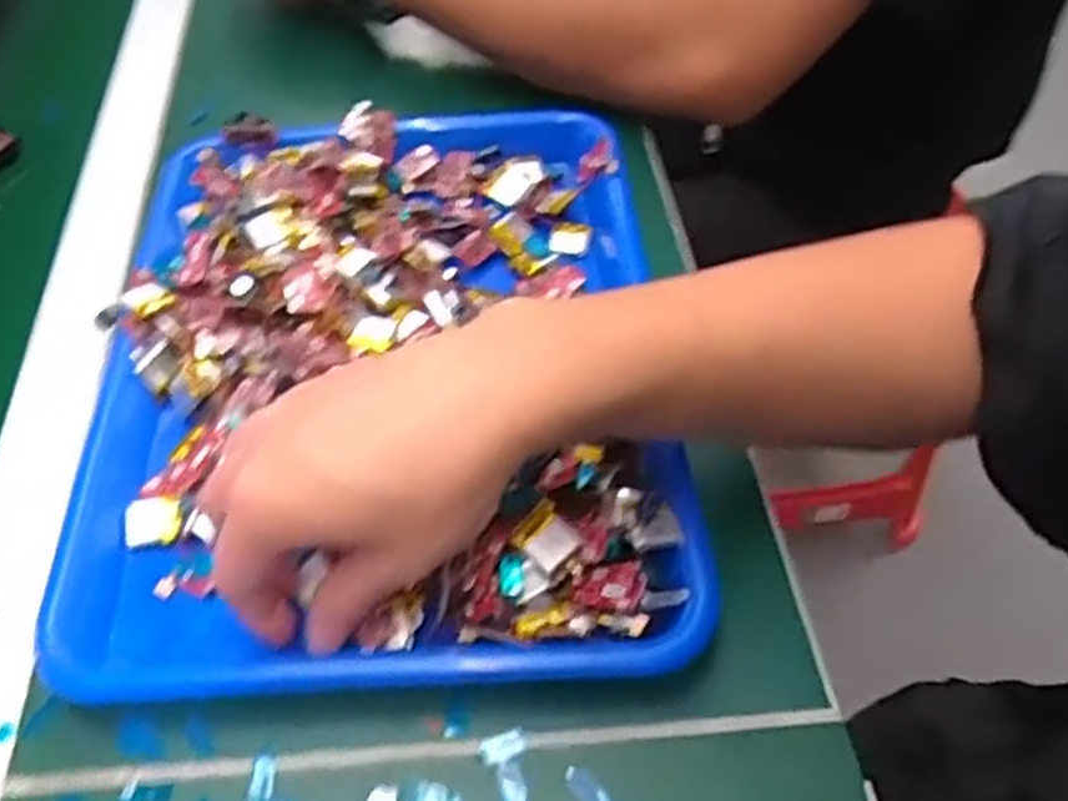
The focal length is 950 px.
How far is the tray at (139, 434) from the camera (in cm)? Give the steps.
Edges: (46, 586), (720, 586)
Actual span ≈ 30.7 cm
Span in the image = 720 - 46 = 674 px
Distance = focal length × actual span / span in the image = 950 × 30.7 / 674 = 43.3 cm
